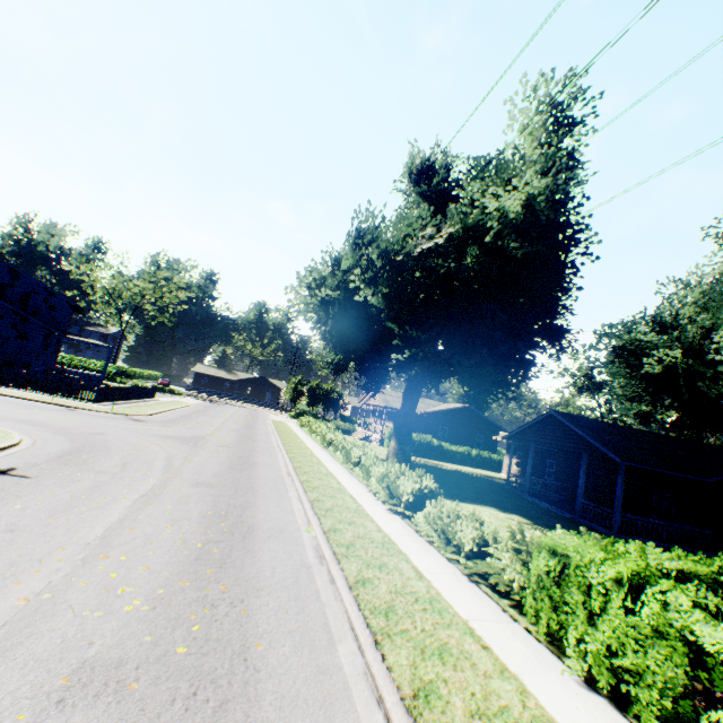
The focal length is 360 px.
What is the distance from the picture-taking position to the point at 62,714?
3301 millimetres

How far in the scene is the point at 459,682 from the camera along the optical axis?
4695 mm

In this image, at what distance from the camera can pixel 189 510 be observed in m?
8.97

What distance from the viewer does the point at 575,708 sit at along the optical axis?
4684mm

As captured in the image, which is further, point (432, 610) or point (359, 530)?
point (359, 530)

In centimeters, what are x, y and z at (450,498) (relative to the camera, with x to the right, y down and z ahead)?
(440, 680, 1792)

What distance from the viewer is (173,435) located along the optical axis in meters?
19.0

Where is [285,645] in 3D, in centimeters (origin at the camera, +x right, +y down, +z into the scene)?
(-103, 382, 486)

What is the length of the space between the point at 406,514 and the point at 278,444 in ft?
44.5

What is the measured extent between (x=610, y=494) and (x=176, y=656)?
88.6ft

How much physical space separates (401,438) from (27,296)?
39544 millimetres

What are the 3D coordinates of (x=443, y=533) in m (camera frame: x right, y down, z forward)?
(2.28, 4.80, 10.06)

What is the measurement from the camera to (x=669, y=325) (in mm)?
31000

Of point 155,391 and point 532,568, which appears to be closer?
point 532,568

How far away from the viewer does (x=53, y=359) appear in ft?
134

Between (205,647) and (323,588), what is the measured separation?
99.4 inches

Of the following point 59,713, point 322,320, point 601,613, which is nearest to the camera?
point 59,713

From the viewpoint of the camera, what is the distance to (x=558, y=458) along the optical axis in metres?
29.1

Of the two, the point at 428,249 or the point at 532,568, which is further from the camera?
the point at 428,249

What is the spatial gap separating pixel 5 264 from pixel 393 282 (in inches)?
1574

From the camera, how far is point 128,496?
8969 mm

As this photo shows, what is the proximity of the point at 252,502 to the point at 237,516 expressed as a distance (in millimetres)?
1483

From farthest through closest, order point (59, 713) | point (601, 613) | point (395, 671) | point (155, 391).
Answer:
point (155, 391) → point (601, 613) → point (395, 671) → point (59, 713)
